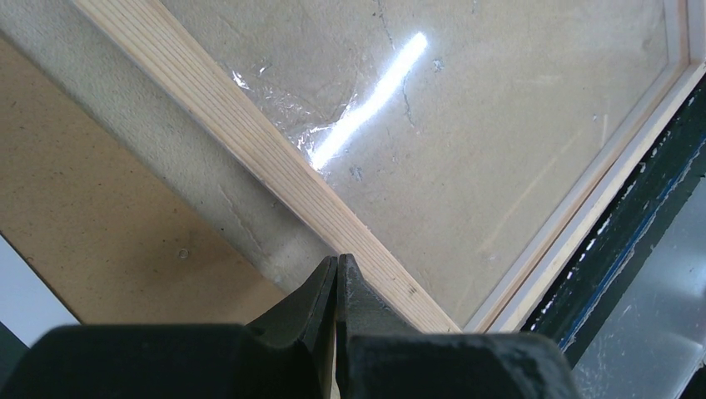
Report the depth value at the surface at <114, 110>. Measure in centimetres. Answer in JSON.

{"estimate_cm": 12.1}

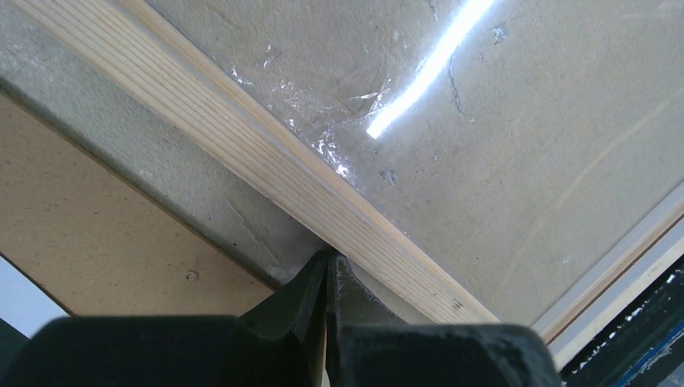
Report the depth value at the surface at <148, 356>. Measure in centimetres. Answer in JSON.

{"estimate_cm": 3.0}

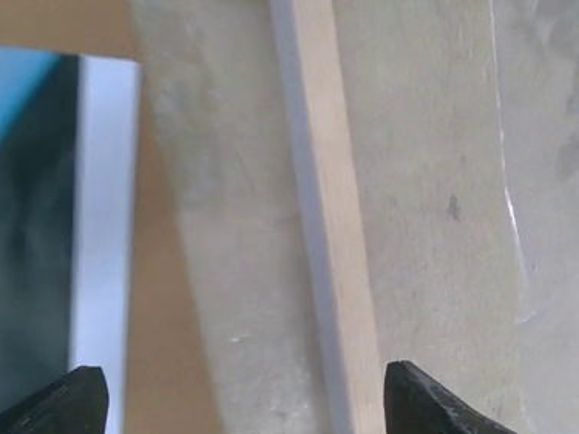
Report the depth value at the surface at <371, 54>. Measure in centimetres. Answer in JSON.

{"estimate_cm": 25.4}

